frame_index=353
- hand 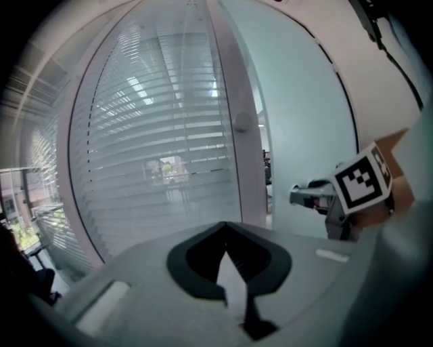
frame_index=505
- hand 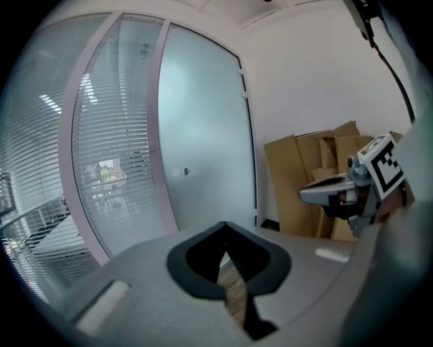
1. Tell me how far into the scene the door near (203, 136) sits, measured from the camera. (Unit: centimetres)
62.6 cm.
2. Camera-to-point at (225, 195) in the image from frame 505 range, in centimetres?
78.2 cm.
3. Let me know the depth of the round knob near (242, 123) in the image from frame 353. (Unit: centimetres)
16.5 cm.
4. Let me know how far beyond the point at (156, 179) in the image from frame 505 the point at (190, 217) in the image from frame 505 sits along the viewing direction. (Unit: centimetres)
15.2 cm.
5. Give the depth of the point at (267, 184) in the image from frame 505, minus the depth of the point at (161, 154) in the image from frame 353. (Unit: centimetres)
100.9 cm.
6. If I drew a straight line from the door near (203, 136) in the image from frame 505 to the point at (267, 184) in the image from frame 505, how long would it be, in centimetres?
95.0 cm.
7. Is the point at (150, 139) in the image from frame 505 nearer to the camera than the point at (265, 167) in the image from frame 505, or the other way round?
The point at (150, 139) in the image from frame 505.
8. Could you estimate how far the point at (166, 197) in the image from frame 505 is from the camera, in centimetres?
46.9 cm.
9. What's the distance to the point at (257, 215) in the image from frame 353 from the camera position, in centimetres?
18.1 cm.
